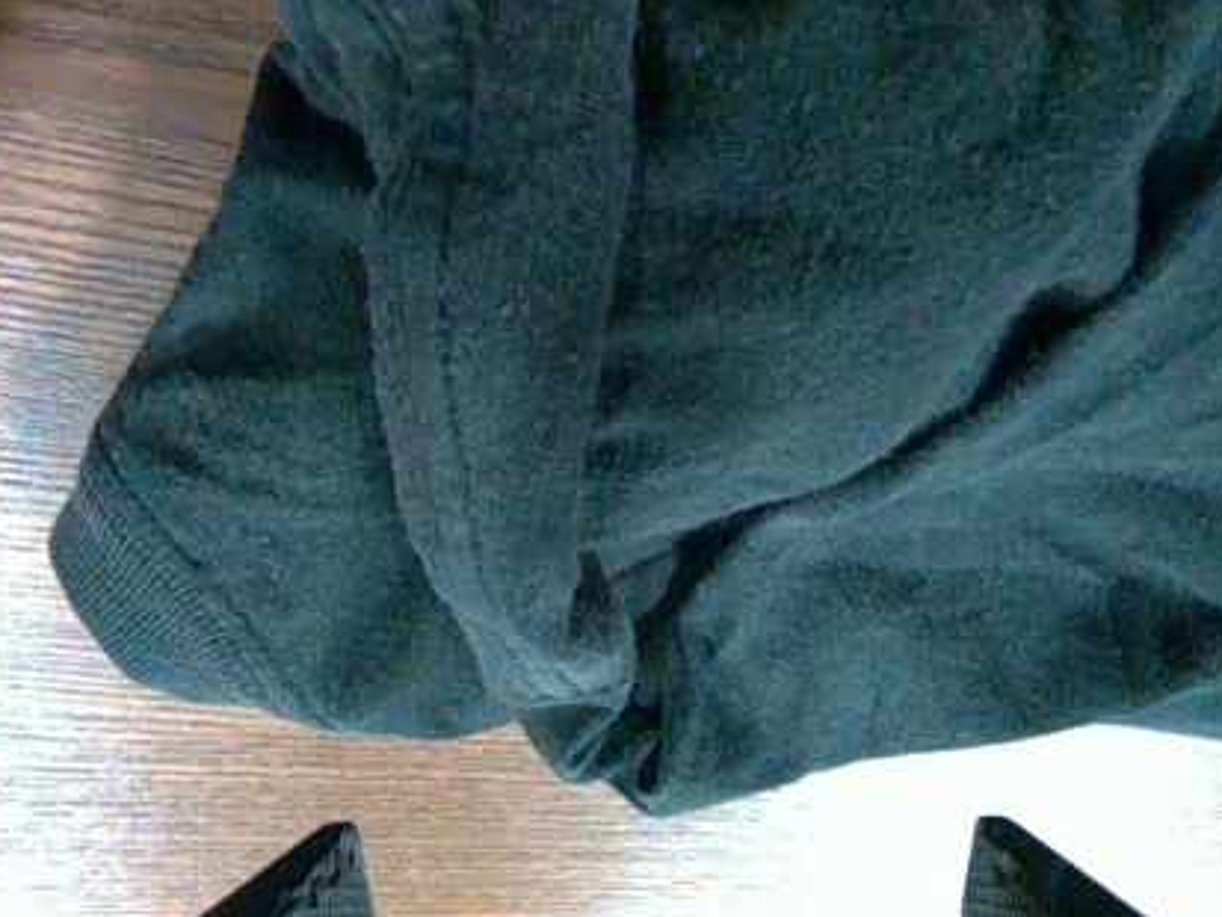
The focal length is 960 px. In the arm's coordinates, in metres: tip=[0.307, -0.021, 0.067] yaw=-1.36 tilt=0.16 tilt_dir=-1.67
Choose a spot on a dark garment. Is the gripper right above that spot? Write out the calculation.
Dark garment: at (1048, 347)
Spot straight below the gripper: (602, 502)
Error right in the image ≈ 0.068 m
Error up in the image ≈ 0.029 m
Image right, in the arm's axes = (cos(yaw), sin(yaw)) = (cos(-1.36), sin(-1.36)) = (0.209, -0.978)
Image up, in the arm's axes = (-sin(yaw), cos(yaw)) = (0.978, 0.209)
Move = error right * image right + error up * image up = 0.068 * (0.209, -0.978) + 0.029 * (0.978, 0.209) = (0.043, -0.060) m
Target = tip + move = (0.307, -0.021) + (0.043, -0.060) = (0.350, -0.081) m
Distance to move = sqrt(0.043^2 + (-0.060)^2) = 0.074 m
Lined up (within 0.02 m)? 0.074 >= 0.02, so no
